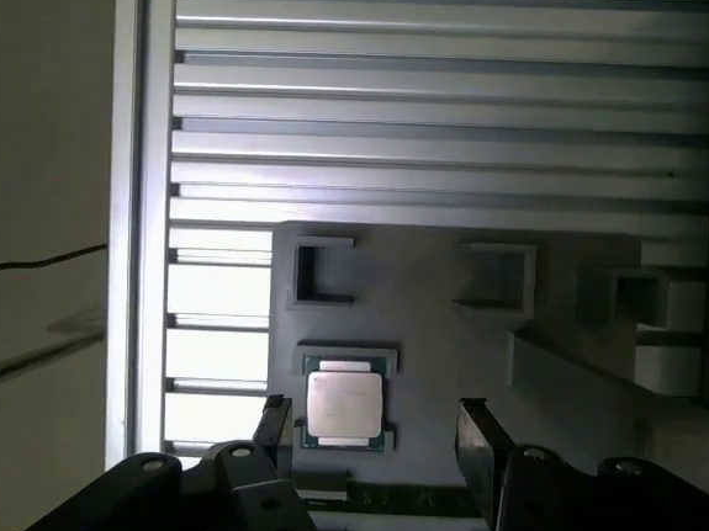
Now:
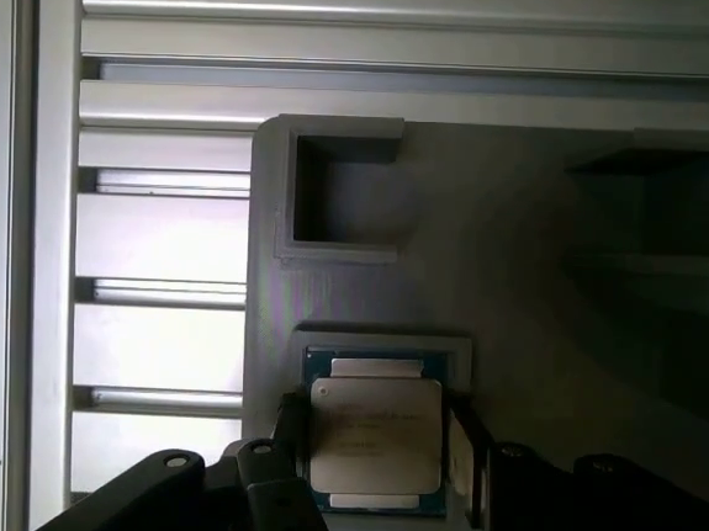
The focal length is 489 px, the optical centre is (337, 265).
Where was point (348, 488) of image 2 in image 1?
[328, 434]
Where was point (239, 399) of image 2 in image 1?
[265, 385]
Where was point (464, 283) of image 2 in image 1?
[396, 318]
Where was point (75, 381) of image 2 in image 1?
[167, 375]
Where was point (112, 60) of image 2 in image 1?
[189, 185]
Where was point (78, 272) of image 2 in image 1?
[168, 310]
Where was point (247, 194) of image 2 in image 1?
[269, 263]
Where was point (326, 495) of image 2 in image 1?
[316, 438]
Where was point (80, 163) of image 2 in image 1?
[170, 245]
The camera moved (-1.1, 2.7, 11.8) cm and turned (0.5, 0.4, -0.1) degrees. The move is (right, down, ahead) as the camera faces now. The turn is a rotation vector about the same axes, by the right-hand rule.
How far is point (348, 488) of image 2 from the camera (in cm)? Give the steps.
Match in image 1: (328, 434)
Lens distortion: small
Corrected for the turn = (328, 434) rotated by (-0.5, -0.4, 0.1) degrees = (324, 439)
Shift in y = 439 - 488 = -49 px
Pixels from centre = 439 - 265 = 174 px
Depth = (focal length * move down - pixels from centre * move ahead) / shift = (489 * 2.7 - 174 * 11.8) / (-49) = (1320.3 - 2053.2) / (-49) = -732.9 / (-49) = 15.0 cm
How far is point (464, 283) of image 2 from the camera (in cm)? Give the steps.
Match in image 1: (396, 318)
Lens distortion: small
Corrected for the turn = (396, 318) rotated by (-0.5, -0.4, 0.1) degrees = (392, 322)
Shift in x = 392 - 464 = -72 px
Pixels from centre = 392 - 337 = 55 px
Depth = (focal length * move right - pixels from centre * move ahead) / shift = (489 * (-1.1) - 55 * 11.8) / (-72) = (-537.9 - 649) / (-72) = -1186.9 / (-72) = 16.5 cm
